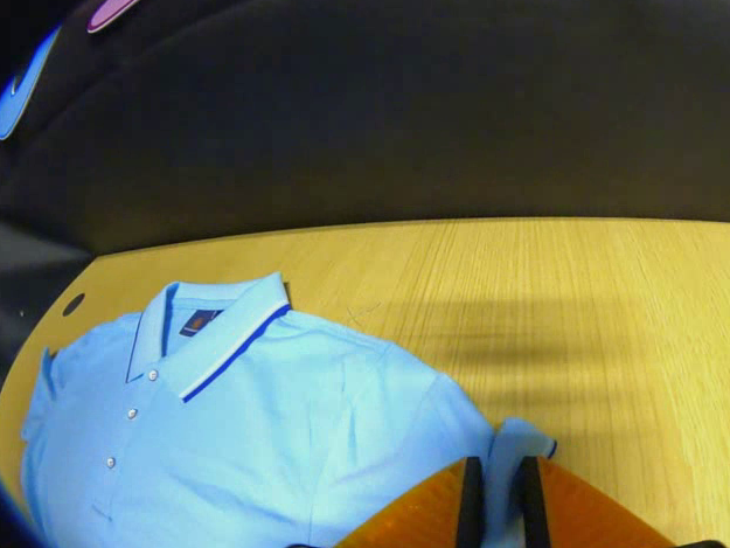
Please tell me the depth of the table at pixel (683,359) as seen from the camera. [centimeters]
About 12.6 centimeters from the camera.
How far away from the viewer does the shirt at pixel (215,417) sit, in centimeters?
Around 20.9 centimeters.
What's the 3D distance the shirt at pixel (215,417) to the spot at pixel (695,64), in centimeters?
Looks like 38.6 centimeters.
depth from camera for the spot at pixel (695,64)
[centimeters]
12.6 centimeters.
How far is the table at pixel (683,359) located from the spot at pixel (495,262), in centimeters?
Around 13.9 centimeters, point to point.
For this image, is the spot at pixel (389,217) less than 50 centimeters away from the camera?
Yes
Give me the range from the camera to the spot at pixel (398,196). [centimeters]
About 29.8 centimeters from the camera.
